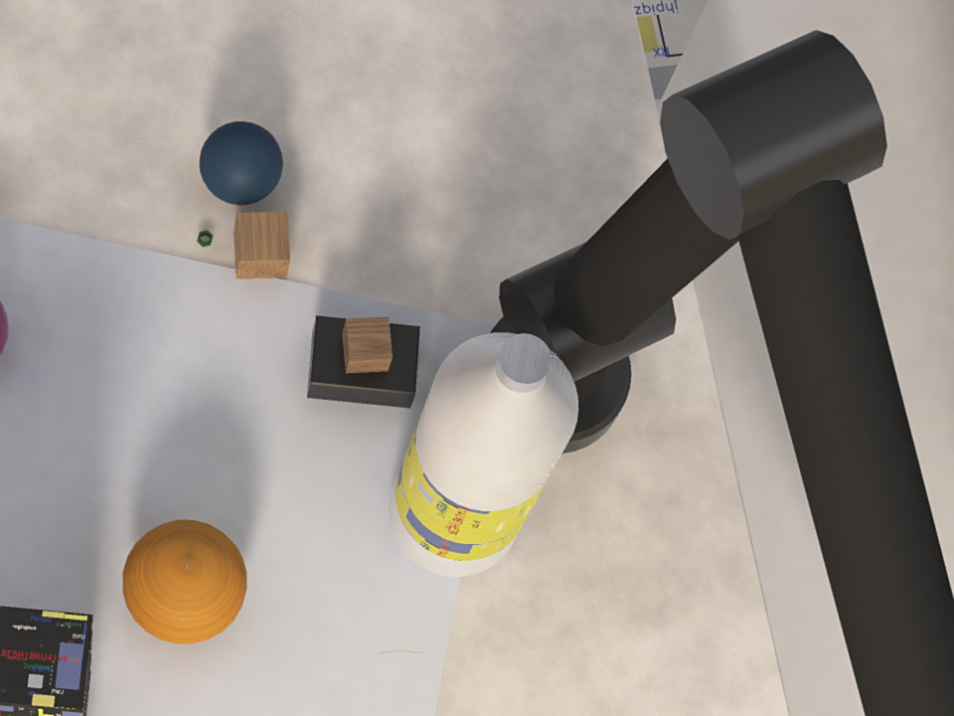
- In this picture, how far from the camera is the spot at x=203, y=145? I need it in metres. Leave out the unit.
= 1.91
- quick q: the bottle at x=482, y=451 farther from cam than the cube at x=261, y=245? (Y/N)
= N
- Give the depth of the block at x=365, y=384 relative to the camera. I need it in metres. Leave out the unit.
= 1.87
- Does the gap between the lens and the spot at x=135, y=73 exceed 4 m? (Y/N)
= N
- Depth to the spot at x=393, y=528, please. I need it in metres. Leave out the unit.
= 1.87
